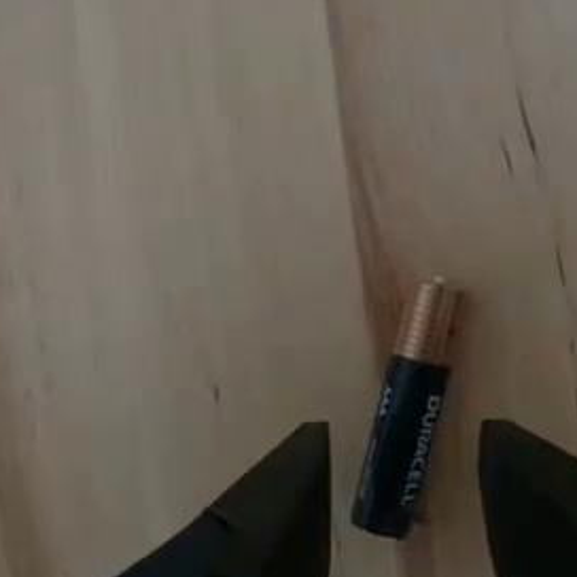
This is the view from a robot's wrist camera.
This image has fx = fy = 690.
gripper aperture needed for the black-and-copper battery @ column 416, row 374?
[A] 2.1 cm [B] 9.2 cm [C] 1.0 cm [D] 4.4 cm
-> [C]
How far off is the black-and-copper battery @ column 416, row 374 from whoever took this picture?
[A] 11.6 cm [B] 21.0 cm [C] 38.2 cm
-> [A]
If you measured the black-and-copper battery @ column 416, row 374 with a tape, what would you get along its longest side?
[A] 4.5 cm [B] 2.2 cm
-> [A]
